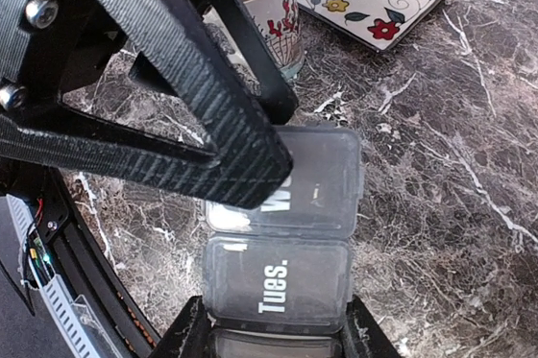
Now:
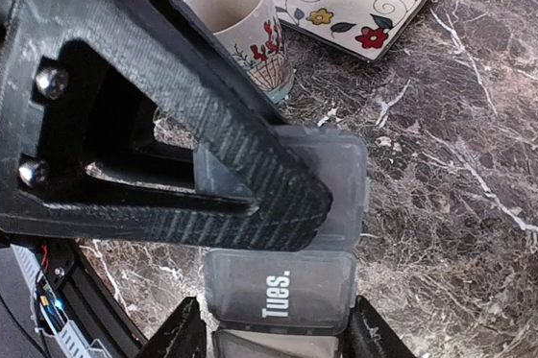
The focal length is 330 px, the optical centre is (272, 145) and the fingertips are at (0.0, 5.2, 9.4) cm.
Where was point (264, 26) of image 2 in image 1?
[283, 3]
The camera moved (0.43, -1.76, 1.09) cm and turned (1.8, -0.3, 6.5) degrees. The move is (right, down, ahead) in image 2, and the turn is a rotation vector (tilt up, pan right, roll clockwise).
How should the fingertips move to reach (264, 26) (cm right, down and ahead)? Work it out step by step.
Same point in image 1: (283, 3)
Lens distortion: too large to triangulate
Estimated depth ≈ 28.3 cm
Right of the camera ≈ -0.7 cm
Down from the camera ≈ -10.7 cm
Offset = (right, down, depth) − fingertips = (-0.7, -10.7, 28.3) − (0.0, 5.2, 9.4) = (-0.7, -15.9, 18.9) cm
Would closing now pinch that exact spot? no
